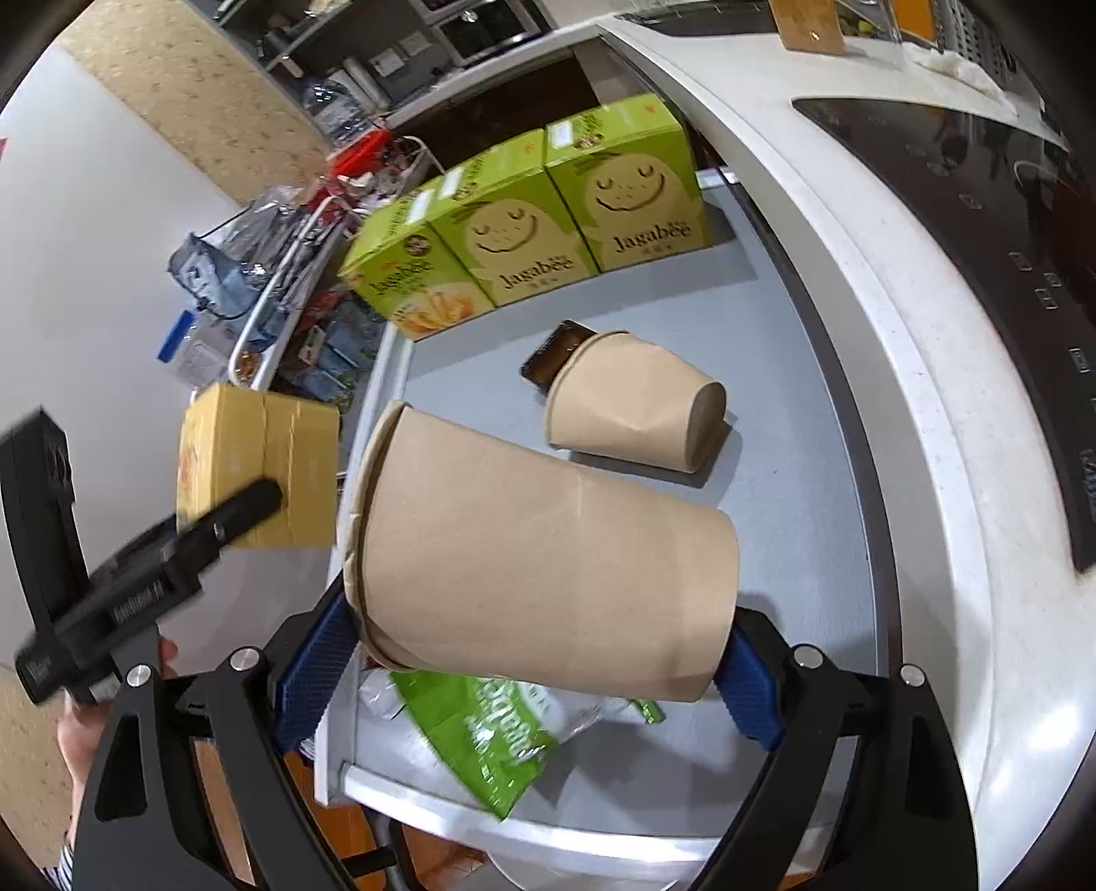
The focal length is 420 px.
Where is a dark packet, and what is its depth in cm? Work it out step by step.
Position in the image: (552, 356)
Edge pixels: (531, 383), (581, 324)
Size in the image = √((581 − 531)² + (383 − 324)²) = 77 px
Actual size ≈ 5.7 cm
Depth = focal length × actual size ÷ size in the image = 420 × 5.7 ÷ 77 = 31.1 cm
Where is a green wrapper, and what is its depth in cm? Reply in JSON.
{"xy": [479, 726], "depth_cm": 18.9}
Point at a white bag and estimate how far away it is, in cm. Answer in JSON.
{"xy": [381, 692], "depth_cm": 26.8}
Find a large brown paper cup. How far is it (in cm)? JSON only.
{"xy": [540, 563], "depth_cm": 8.4}
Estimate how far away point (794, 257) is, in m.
0.159
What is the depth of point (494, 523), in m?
0.087
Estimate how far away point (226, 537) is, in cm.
13.9
